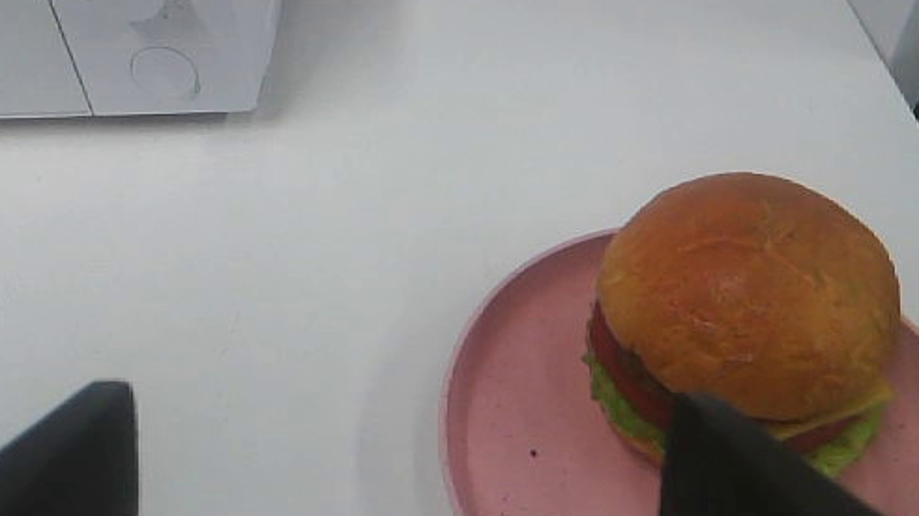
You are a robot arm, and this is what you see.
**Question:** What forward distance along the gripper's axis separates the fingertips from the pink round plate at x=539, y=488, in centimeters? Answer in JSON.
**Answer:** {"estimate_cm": 20.5}

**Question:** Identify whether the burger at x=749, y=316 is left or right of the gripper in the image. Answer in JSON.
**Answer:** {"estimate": "right"}

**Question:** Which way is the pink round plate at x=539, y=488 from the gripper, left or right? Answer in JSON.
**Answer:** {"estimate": "right"}

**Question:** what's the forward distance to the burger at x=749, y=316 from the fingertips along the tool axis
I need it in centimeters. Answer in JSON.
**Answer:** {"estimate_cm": 17.7}

